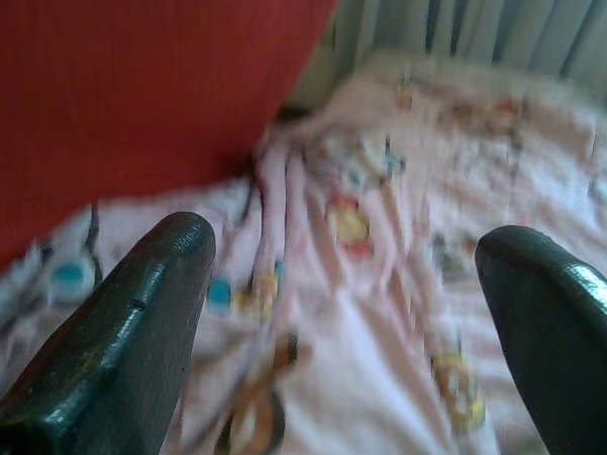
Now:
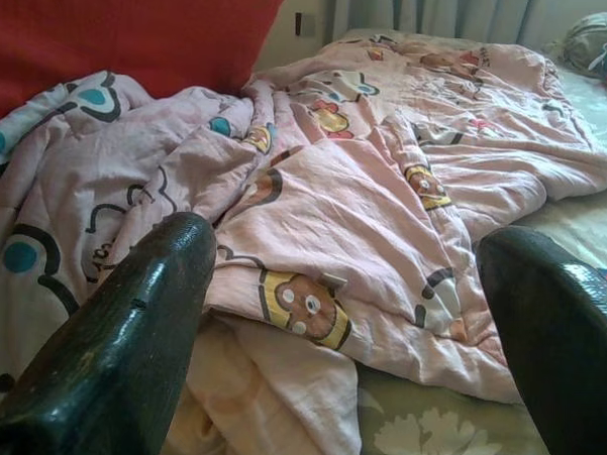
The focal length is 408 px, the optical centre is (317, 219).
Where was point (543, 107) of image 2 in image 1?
[590, 191]
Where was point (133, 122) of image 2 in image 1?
hidden
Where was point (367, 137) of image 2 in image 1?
[388, 285]
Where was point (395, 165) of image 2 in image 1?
[420, 346]
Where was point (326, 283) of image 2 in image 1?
out of view
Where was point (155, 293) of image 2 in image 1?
on the gripper
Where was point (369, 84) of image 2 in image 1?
[394, 156]
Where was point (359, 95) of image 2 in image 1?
[383, 179]
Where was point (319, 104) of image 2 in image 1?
[337, 199]
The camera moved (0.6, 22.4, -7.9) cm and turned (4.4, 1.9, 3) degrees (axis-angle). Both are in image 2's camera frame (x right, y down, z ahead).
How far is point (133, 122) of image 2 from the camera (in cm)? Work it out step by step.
Same point in image 1: hidden, so can't triangulate
Depth ≈ 42.8 cm
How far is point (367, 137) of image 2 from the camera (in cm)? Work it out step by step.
Same point in image 1: (388, 285)
Lens distortion: small
Without the rotation = (388, 285) rotated by (-4.4, -1.9, -3) degrees = (379, 314)
Parallax in y = 314 − 137 = 177 px
Pixels from centre = 314 − 219 = 95 px
Depth = (focal length × move down − pixels from centre × move ahead) ÷ parallax = (408 × 22.4 − 95 × (-7.9)) ÷ 177 = (9139.2 − (-750.5)) ÷ 177 = 9889.7 ÷ 177 = 55.9 cm
